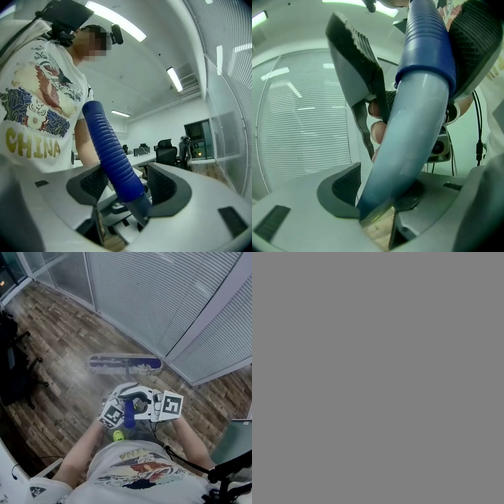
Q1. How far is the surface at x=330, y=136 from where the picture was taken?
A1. 64.3 cm

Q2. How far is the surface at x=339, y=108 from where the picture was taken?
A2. 71.2 cm

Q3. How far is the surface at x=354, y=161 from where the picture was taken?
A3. 70.7 cm

